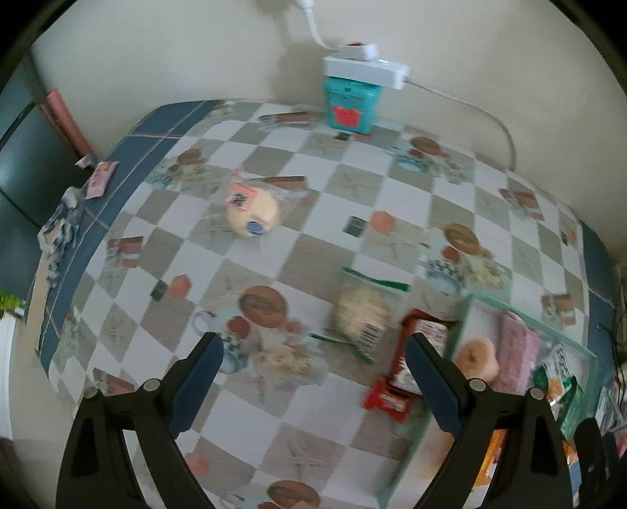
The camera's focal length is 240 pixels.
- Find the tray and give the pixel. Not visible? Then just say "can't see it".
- column 466, row 309
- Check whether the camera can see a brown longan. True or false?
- False
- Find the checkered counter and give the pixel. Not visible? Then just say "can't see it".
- column 321, row 188
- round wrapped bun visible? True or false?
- True
